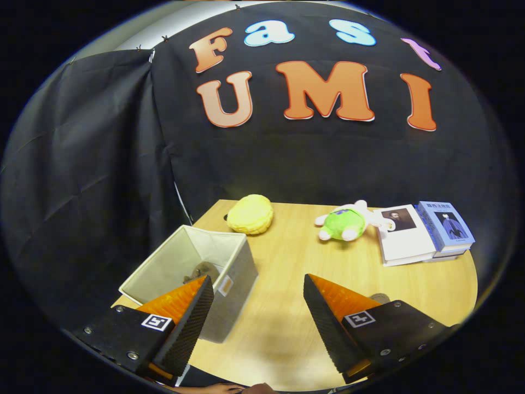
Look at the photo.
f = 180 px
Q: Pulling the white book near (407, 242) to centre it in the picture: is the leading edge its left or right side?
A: Left.
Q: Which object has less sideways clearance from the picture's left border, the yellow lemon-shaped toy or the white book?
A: The yellow lemon-shaped toy.
